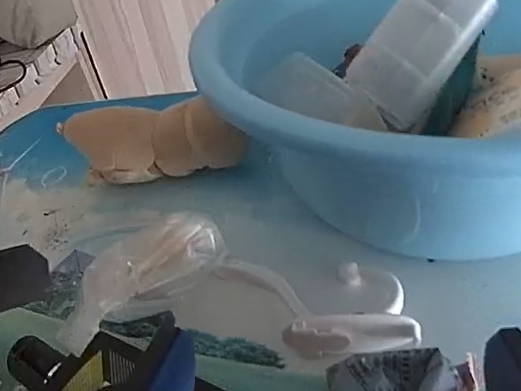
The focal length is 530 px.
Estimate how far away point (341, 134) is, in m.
0.16
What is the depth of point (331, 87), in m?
0.22
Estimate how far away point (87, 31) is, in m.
1.00
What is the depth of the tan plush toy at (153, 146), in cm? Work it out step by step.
Actual size ≈ 4.3 cm
Opposite edges: (149, 108), (157, 180)
Apparent size = √((157 − 149)² + (180 − 108)²) = 72 px
Depth = focal length × actual size / apparent size = 530 × 4.3 / 72 = 31.7 cm
